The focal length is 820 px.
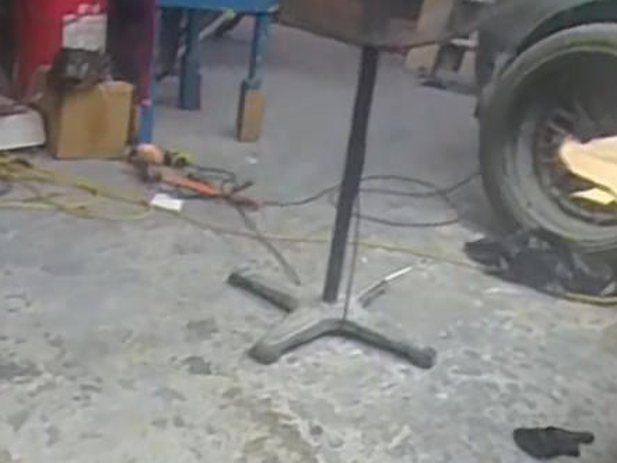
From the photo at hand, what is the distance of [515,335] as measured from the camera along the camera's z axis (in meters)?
1.926

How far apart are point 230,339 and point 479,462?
57.0 centimetres

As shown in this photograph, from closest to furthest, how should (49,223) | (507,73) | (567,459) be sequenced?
(567,459) → (49,223) → (507,73)

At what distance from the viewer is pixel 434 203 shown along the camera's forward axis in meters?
2.550

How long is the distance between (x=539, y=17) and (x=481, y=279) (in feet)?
2.808

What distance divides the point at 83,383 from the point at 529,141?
5.343 feet

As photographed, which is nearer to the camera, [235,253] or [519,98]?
[235,253]

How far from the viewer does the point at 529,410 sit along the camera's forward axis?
1671 millimetres

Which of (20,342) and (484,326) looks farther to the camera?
(484,326)

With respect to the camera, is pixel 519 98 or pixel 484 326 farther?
pixel 519 98

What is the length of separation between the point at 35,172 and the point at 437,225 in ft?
4.167

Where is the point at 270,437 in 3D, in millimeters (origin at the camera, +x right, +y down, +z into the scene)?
(-66, 359, 1427)

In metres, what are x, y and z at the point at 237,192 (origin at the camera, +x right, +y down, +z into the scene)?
(-0.228, -0.125, 2.605)

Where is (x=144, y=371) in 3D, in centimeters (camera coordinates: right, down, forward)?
(-31.2, 26.7, 155.5)

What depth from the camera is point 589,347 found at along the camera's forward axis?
75.75 inches

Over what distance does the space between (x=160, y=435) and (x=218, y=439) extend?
0.332 feet

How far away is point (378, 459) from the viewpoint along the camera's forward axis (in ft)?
4.640

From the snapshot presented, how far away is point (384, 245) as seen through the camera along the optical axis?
7.712ft

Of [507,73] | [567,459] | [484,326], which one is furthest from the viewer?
[507,73]

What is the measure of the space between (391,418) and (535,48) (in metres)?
1.463

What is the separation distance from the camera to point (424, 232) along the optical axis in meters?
2.445

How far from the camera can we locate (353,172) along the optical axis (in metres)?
1.815

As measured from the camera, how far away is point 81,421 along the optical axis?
1.381m
